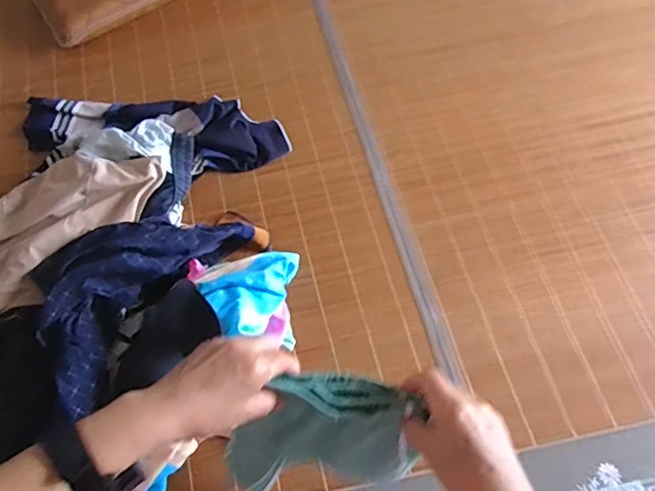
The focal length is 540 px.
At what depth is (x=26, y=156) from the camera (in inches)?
39.80

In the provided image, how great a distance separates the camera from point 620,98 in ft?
3.571

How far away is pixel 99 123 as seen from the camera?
1051 millimetres

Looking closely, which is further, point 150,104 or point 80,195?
point 150,104

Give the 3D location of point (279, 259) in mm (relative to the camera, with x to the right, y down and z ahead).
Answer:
(-78, 22, 862)

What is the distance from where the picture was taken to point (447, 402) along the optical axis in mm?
427

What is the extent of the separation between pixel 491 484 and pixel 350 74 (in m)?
0.856

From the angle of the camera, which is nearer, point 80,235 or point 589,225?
point 80,235

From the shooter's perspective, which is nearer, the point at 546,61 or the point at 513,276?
the point at 513,276

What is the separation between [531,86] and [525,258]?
38.5cm

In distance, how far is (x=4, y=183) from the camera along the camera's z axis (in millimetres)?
1007

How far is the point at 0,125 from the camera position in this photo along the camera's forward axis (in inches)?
39.35

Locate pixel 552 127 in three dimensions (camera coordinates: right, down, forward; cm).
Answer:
(41.5, -22.2, 105.5)

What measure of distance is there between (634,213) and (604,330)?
0.226 meters

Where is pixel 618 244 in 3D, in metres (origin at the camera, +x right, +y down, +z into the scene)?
(0.474, -0.004, 0.947)

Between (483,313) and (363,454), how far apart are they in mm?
406

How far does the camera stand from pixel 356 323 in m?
0.877

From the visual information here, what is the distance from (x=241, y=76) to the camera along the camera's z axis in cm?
109.0

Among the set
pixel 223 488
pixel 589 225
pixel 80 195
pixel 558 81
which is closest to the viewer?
pixel 223 488

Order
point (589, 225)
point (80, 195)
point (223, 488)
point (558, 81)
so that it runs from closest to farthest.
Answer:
1. point (223, 488)
2. point (80, 195)
3. point (589, 225)
4. point (558, 81)

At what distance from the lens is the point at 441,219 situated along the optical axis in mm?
960

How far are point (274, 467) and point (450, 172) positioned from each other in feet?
1.935

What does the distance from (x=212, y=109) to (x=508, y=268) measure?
59.8 cm
